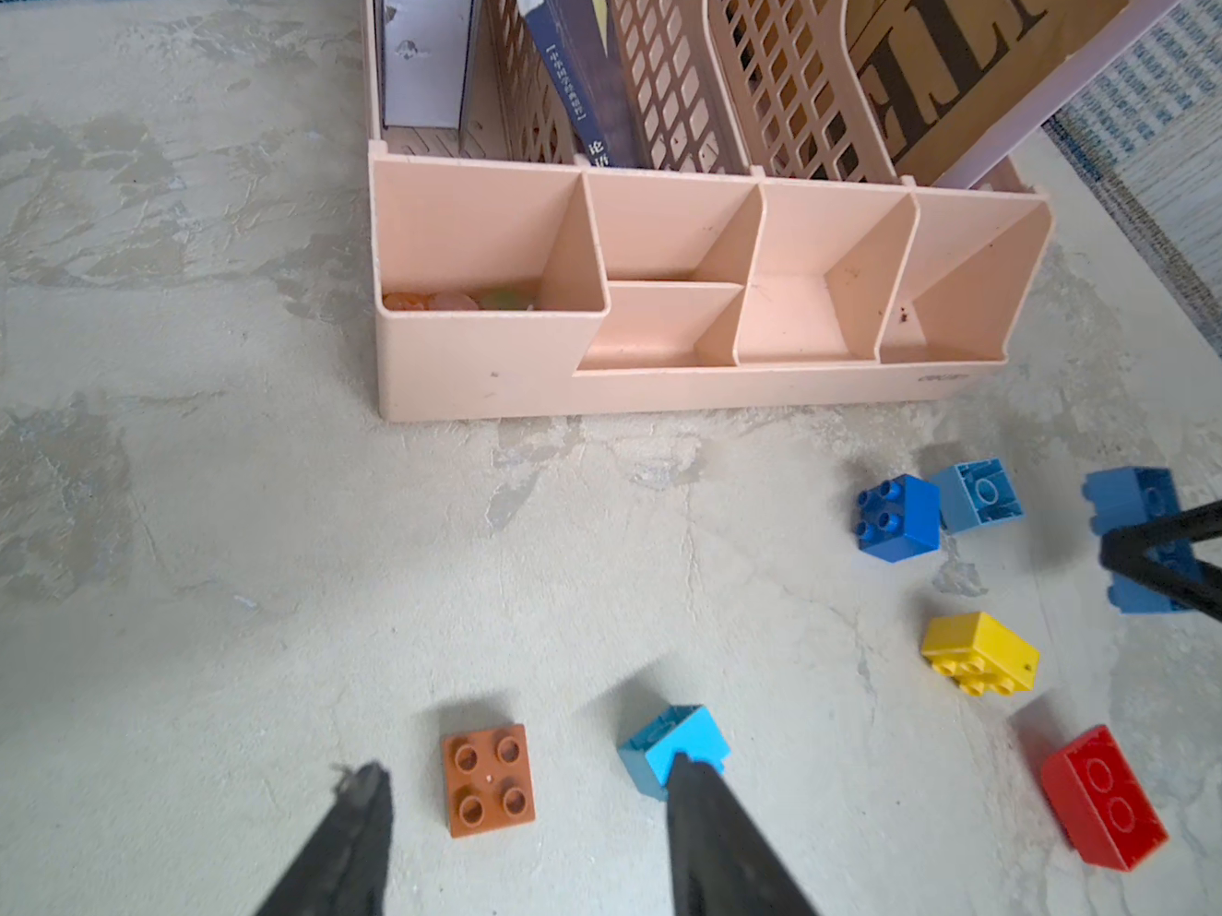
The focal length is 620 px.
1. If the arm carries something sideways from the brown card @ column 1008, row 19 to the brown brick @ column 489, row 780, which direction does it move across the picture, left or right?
left
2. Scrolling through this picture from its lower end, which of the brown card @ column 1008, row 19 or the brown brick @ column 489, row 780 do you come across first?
the brown brick
